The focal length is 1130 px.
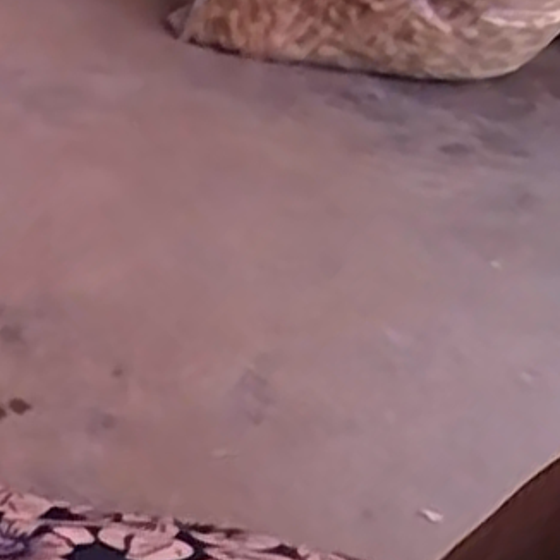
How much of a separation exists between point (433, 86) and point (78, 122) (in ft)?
1.507

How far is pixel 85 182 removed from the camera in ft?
3.755

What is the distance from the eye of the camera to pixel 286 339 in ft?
3.104

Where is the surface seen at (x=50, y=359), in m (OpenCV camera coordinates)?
(-0.179, 0.062, 0.881)

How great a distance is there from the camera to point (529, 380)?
0.961 metres

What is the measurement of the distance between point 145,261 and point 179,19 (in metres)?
0.567

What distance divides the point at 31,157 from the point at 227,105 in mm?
238

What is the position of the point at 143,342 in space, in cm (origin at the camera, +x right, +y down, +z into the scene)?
(-11.1, 5.1, 91.9)

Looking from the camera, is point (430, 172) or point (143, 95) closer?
point (430, 172)

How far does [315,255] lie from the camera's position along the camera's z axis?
1.063m

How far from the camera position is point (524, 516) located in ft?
1.127

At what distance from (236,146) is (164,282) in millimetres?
310

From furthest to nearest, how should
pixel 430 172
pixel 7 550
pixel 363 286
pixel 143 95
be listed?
pixel 143 95, pixel 430 172, pixel 363 286, pixel 7 550

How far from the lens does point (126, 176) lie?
1127 millimetres

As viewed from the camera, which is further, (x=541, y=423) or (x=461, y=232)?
(x=461, y=232)

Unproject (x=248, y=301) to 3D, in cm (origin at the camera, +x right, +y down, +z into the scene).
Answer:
(-2.8, 1.8, 97.6)

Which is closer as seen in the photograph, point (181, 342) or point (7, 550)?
point (7, 550)

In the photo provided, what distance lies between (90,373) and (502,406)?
330 millimetres

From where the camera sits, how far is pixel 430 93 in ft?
4.573

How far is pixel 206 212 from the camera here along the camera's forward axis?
1.110 m

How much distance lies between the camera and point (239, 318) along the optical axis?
93.9 cm

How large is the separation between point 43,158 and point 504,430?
57.4 centimetres

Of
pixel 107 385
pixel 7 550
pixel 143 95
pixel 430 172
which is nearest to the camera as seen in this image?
pixel 7 550
